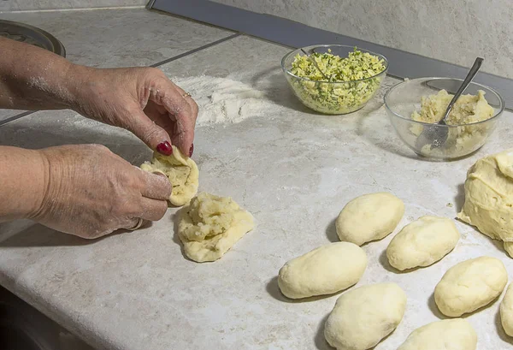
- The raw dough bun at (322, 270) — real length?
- 0.11 m
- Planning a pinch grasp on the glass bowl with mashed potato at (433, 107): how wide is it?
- 0.16 m
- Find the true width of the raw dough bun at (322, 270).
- 0.05 m
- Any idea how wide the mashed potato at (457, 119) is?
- 0.11 m
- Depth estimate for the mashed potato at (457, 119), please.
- 1.26 m
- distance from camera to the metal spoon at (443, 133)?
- 1.22 m
